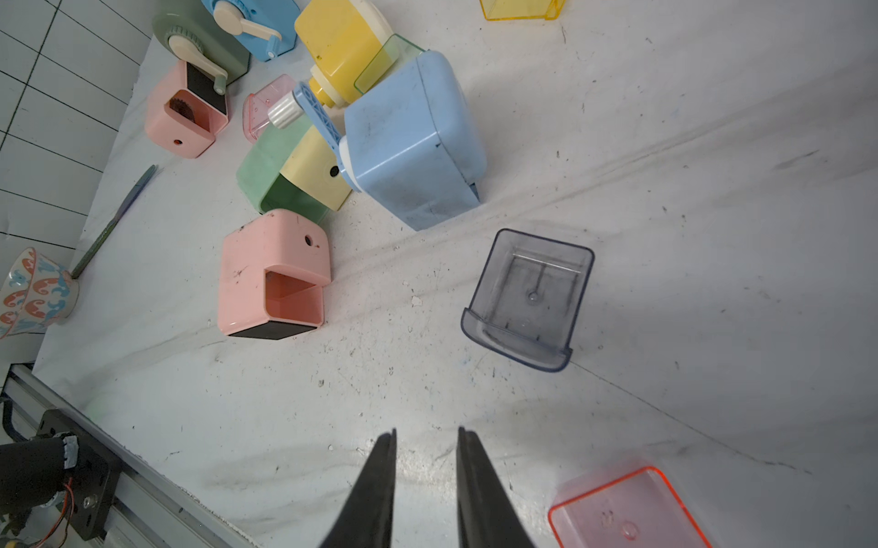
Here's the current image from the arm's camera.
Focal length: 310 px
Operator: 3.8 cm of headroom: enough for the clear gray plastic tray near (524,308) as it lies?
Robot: Yes.
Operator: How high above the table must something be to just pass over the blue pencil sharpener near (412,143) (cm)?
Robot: It reaches 8 cm.
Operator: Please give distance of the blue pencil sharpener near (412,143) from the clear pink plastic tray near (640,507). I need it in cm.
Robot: 19 cm or so.
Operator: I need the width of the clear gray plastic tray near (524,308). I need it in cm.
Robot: About 6 cm, judging by the image.
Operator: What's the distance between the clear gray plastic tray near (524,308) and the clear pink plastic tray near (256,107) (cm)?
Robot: Looks like 31 cm.
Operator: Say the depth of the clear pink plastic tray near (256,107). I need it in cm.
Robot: 30 cm or so.
